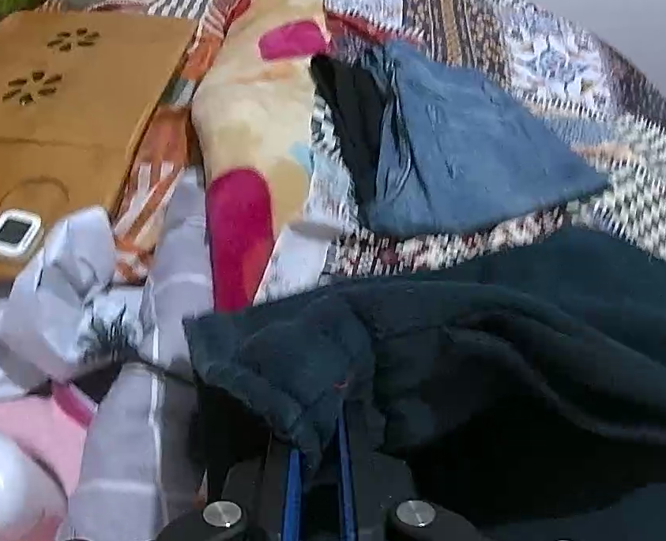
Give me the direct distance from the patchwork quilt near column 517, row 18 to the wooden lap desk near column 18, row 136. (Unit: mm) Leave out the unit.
812
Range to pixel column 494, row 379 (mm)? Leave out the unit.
128
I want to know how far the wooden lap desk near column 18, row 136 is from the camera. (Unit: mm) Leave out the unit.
407
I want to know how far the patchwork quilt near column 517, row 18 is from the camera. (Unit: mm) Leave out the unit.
759
